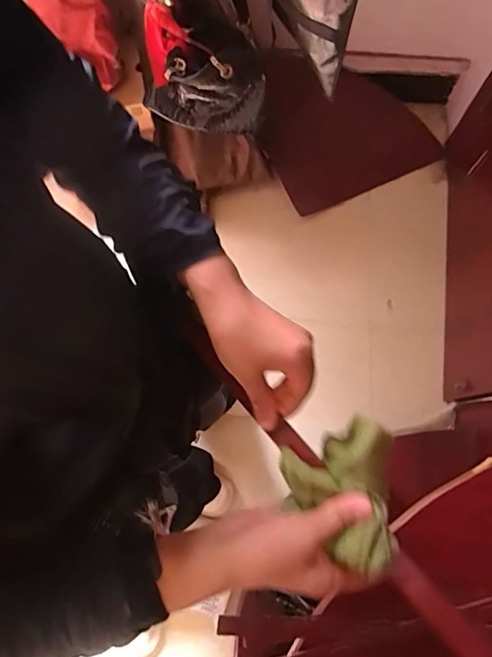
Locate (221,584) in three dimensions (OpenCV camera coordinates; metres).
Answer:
(-0.017, 0.170, 0.301)

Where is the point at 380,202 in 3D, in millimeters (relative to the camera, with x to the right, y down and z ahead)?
(427, -401, 1410)

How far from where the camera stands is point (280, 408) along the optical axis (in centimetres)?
36.6

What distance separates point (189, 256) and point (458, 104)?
60.12 inches

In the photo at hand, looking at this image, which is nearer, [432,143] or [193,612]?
[193,612]

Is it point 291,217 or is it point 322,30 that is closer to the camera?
point 322,30

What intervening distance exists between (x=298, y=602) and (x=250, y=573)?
0.27 m

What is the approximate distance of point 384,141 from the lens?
140.7cm

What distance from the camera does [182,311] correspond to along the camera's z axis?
0.39 meters

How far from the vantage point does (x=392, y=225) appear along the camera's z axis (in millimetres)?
1399

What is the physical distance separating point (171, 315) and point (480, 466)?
0.43 m

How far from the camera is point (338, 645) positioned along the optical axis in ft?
1.64

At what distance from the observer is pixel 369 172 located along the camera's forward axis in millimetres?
1418

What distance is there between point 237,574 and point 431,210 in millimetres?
1351

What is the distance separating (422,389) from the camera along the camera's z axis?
4.154ft

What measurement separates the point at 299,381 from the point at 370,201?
3.990 ft

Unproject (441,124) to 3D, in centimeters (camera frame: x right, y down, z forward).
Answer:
(66.6, -69.7, 151.1)

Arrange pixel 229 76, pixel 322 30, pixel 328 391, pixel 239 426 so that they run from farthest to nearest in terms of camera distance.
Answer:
1. pixel 239 426
2. pixel 328 391
3. pixel 229 76
4. pixel 322 30

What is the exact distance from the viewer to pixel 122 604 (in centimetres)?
29.7

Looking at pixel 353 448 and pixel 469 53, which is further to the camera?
pixel 469 53

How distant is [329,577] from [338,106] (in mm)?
1396

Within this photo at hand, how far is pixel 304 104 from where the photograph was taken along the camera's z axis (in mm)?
1371

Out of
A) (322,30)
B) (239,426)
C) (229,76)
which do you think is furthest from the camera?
(239,426)
